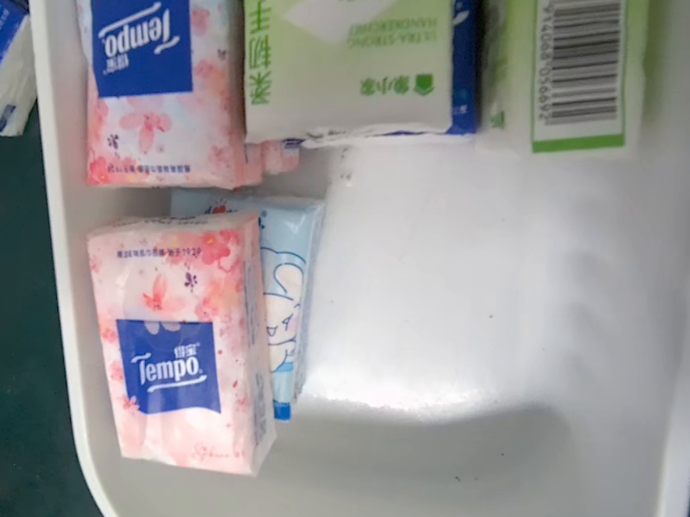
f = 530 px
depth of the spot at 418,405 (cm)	21.0
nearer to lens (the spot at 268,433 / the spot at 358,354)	spot at 268,433
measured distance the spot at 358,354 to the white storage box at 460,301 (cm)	4.0
